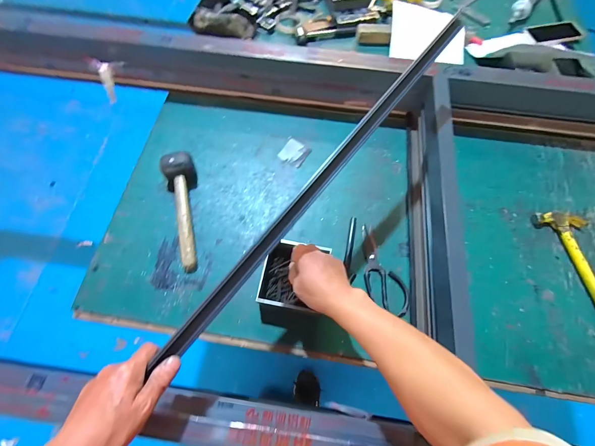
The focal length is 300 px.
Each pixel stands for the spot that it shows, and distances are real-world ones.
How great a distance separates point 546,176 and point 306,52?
0.646 metres

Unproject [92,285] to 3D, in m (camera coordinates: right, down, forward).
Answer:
(-0.398, 0.122, 0.582)

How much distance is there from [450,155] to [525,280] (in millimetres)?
291

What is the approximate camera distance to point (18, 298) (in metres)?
1.317

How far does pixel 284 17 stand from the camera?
0.912 m

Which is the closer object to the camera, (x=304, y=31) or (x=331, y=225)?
(x=331, y=225)

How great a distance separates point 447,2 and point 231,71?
2.621 ft

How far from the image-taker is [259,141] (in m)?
0.755

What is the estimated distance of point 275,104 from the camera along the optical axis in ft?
2.608

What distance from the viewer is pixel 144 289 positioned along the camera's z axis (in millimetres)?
580

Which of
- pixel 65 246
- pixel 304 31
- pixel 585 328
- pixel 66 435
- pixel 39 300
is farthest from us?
pixel 65 246

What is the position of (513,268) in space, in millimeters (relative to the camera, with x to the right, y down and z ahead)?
(441, 93, 611)

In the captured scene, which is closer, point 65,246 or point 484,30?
point 484,30

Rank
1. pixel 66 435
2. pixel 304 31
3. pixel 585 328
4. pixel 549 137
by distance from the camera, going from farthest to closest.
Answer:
pixel 304 31 > pixel 549 137 > pixel 585 328 > pixel 66 435

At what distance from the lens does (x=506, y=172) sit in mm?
710

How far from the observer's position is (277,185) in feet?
2.267

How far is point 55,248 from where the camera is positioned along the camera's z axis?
4.640 feet

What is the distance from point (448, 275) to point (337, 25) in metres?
0.803

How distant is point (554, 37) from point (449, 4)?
13.07 inches

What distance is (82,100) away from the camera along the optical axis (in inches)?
63.55

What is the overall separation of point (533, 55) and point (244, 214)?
33.94 inches

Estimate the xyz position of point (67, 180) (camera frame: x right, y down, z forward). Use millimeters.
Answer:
(-1193, -222, 1558)
